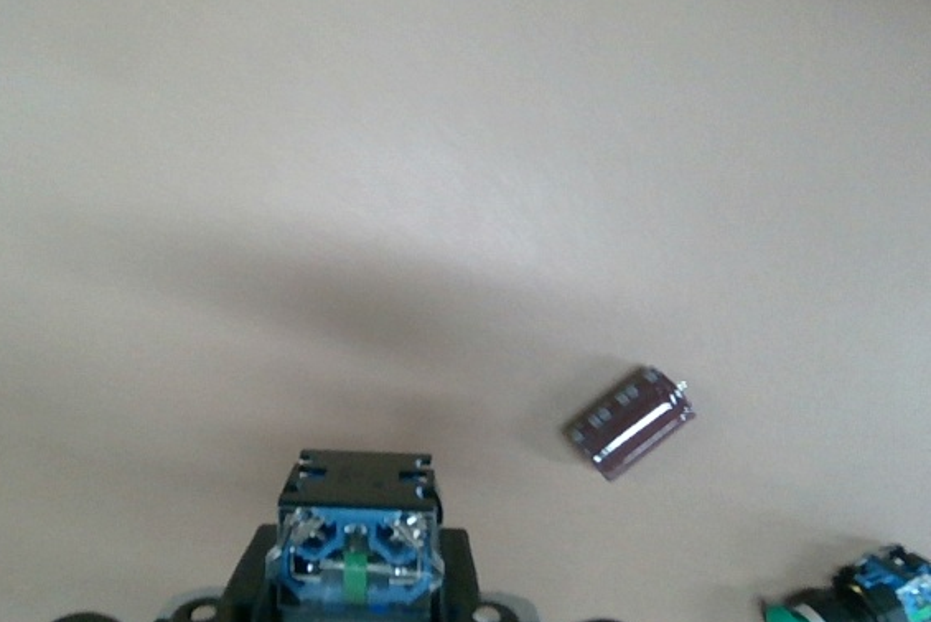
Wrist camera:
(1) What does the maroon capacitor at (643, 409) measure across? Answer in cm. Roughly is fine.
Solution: 3 centimeters
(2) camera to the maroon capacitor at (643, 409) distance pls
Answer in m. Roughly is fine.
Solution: 0.29 meters
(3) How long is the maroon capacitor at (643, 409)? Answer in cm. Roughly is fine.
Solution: 5 centimeters
